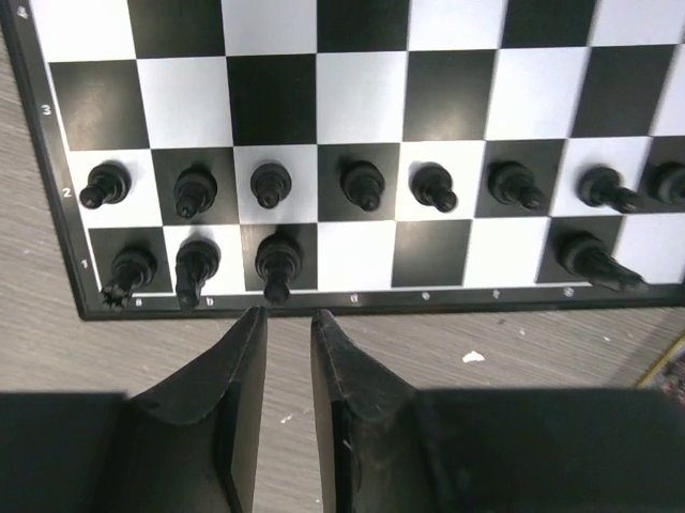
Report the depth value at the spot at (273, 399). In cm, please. The spot at (273, 399) sits about 24.8 centimetres away.
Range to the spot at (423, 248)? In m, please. Depth: 0.197 metres.
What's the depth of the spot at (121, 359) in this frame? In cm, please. Estimated at 22.8 centimetres.
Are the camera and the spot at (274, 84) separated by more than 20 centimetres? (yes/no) No
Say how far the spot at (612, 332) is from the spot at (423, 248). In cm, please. roughly 12.3 centimetres
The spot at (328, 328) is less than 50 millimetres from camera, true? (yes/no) No
